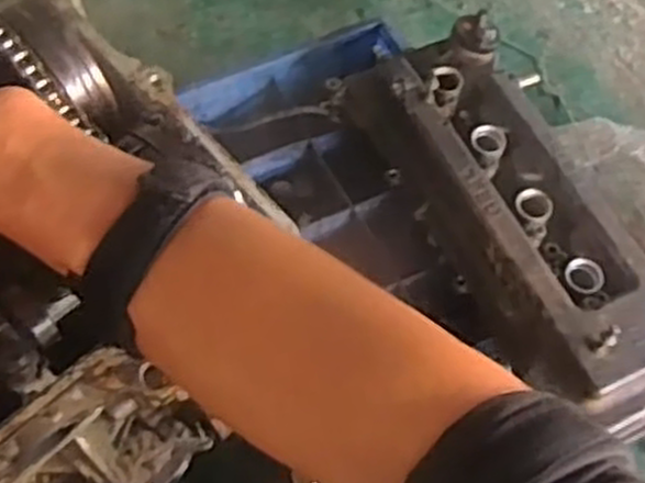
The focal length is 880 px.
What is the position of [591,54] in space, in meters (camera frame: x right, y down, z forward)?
(0.360, -0.251, 1.174)

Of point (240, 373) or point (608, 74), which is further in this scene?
point (608, 74)

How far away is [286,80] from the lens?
3.381 feet

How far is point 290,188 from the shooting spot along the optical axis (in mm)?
1032

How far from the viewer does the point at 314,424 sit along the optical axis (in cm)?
27.5

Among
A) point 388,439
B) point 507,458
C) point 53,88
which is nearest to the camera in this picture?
point 507,458

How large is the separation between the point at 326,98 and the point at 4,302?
64.3 centimetres

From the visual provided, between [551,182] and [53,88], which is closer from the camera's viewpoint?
[53,88]

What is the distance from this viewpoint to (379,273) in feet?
3.094

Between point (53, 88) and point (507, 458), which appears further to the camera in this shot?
point (53, 88)

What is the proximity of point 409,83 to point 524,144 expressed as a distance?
0.134 meters

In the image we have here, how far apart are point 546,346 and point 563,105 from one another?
0.445 meters

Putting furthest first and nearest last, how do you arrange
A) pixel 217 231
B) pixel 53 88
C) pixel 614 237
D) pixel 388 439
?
1. pixel 614 237
2. pixel 53 88
3. pixel 217 231
4. pixel 388 439

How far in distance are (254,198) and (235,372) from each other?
0.573 feet

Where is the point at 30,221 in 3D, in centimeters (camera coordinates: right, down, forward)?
(-10.3, -0.7, 30.9)

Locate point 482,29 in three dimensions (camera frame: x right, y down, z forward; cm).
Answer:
(17.4, -23.1, 95.0)

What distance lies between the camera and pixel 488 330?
0.846 meters

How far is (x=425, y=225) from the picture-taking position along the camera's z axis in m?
0.905

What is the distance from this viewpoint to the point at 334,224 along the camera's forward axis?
961 mm

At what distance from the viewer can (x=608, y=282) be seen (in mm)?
856

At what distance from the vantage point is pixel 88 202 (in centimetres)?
30.5

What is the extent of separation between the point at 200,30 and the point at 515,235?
0.561 metres

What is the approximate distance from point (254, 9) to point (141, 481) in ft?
2.187
